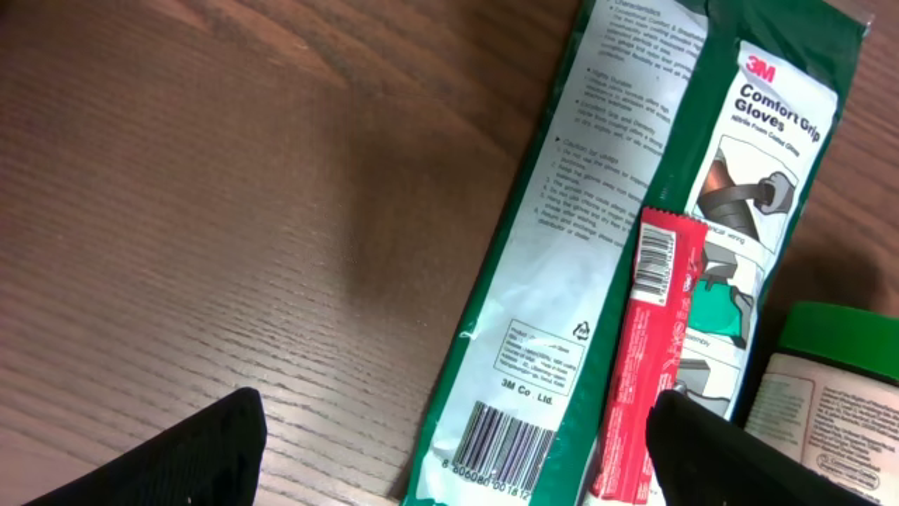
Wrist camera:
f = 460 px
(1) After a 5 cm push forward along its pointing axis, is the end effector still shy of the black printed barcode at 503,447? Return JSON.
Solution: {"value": true}
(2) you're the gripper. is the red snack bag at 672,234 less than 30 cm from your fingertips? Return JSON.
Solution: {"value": true}
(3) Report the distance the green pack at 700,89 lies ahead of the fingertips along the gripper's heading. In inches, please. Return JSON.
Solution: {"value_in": 5.6}
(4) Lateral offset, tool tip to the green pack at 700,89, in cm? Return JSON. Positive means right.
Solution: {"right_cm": 11.0}
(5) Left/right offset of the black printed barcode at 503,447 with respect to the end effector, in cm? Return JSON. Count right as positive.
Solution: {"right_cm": 2.2}
